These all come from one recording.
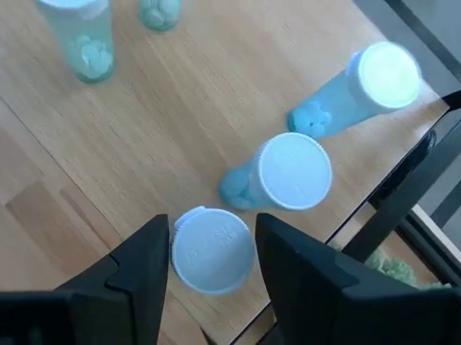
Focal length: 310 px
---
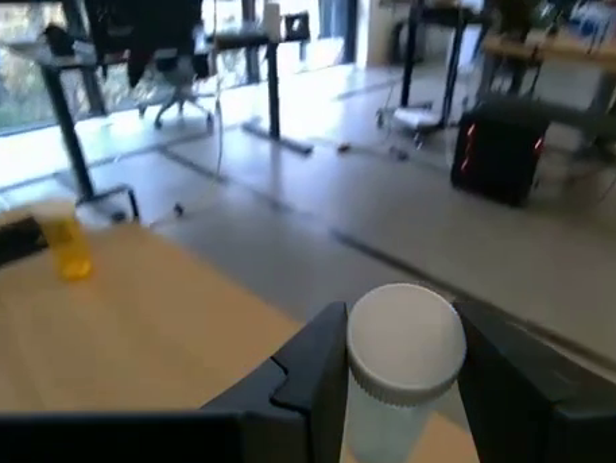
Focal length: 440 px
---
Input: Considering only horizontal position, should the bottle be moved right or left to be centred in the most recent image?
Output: Right.
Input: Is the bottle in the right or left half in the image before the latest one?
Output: Right.
